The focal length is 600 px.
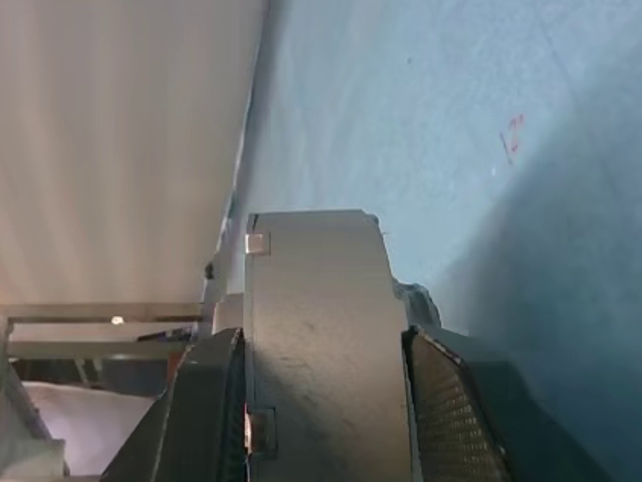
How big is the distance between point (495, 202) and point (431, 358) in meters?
0.094

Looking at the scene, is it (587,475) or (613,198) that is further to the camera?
(613,198)

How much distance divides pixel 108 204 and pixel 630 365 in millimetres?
840

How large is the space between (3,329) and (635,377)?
3.641ft

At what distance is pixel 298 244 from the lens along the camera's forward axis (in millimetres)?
107

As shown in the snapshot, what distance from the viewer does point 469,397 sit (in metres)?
0.074

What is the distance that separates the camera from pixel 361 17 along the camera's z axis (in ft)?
1.013

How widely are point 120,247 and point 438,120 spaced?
0.811 metres

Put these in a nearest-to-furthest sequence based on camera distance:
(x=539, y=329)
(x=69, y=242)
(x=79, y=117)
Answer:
(x=539, y=329) → (x=79, y=117) → (x=69, y=242)

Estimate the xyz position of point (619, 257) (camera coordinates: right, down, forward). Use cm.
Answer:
(5.6, 0.3, 12.0)

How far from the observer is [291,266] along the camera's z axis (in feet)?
0.338

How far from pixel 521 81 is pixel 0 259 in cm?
93.3

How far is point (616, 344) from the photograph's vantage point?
11.7 cm

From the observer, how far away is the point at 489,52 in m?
0.181

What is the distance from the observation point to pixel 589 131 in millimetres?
133

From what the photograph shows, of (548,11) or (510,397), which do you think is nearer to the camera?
(510,397)

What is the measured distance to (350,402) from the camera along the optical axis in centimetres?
8.9

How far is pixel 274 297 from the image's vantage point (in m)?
0.098

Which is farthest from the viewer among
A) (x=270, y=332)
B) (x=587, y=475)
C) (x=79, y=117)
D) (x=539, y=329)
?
(x=79, y=117)

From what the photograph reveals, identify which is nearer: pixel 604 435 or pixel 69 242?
pixel 604 435

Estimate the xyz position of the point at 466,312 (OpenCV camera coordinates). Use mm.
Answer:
(42, 21, 181)

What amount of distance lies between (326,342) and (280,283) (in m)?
0.014

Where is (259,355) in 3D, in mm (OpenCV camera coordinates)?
(-9, 18, 91)
